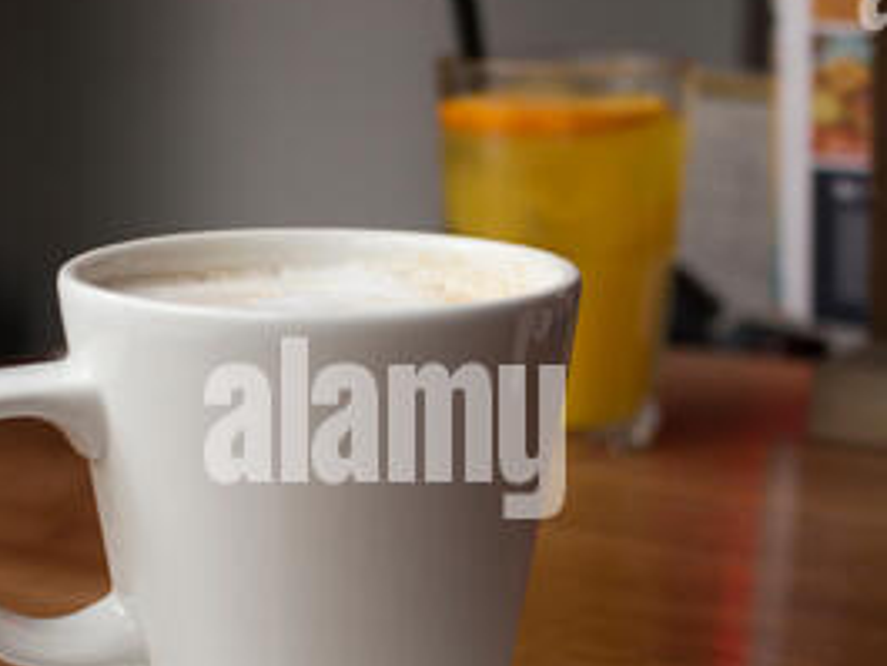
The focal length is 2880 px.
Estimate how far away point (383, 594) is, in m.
0.455
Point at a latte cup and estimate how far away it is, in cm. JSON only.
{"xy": [286, 543], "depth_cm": 45.0}
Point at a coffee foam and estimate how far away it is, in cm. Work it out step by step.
Position in the image: (329, 286)
Endpoints: (112, 286), (527, 282)
Apparent span = sqrt((527 - 112)**2 + (286 - 282)**2) = 415 px
Actual span ~ 7.2 cm
Depth = focal length * actual span / apparent span = 2880 * 7.2 / 415 = 50.0 cm
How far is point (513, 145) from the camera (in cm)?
83.8
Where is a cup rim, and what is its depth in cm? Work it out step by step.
Position in the image: (319, 239)
Endpoints: (58, 279), (580, 279)
Apparent span = 580 - 58 = 522 px
Actual span ~ 8.5 cm
Depth = focal length * actual span / apparent span = 2880 * 8.5 / 522 = 46.9 cm
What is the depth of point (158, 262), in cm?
49.3
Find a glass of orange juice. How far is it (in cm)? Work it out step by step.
Position in the image: (580, 202)
Endpoints: (537, 61), (651, 436)
Apparent span = sqrt((651 - 537)**2 + (436 - 61)**2) = 392 px
Actual span ~ 11.4 cm
Depth = focal length * actual span / apparent span = 2880 * 11.4 / 392 = 83.8 cm
